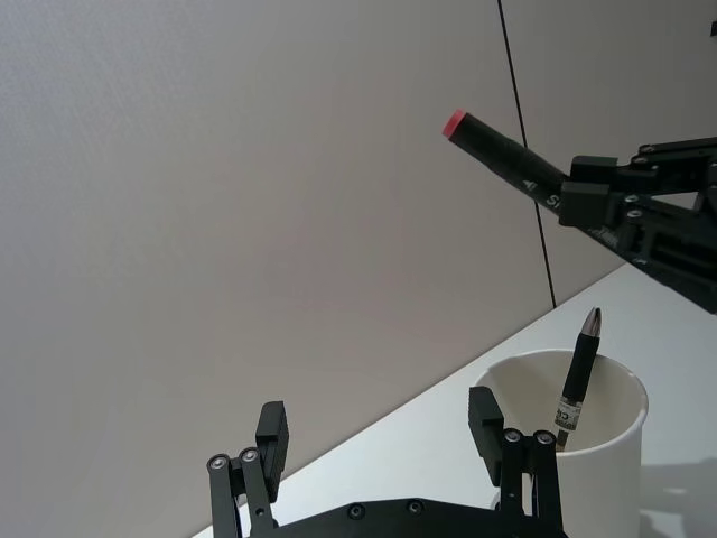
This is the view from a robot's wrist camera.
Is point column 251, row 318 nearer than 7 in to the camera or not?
no

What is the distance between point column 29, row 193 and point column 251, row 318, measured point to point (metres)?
0.18 m

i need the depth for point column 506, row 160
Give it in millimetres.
195 mm

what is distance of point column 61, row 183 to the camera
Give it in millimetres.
292 mm

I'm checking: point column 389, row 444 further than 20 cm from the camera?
yes

